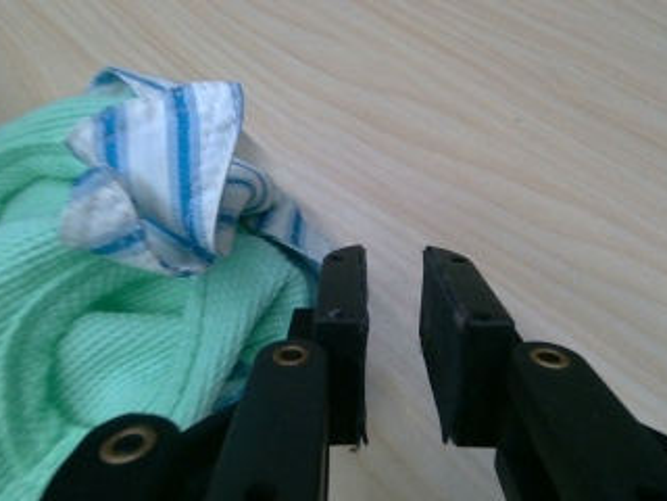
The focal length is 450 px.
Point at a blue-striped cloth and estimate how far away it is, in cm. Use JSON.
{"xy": [167, 193], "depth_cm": 9.3}
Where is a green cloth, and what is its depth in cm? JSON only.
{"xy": [61, 339], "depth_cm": 12.2}
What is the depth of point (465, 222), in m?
0.16
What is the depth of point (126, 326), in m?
0.13
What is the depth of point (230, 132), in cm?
9.5
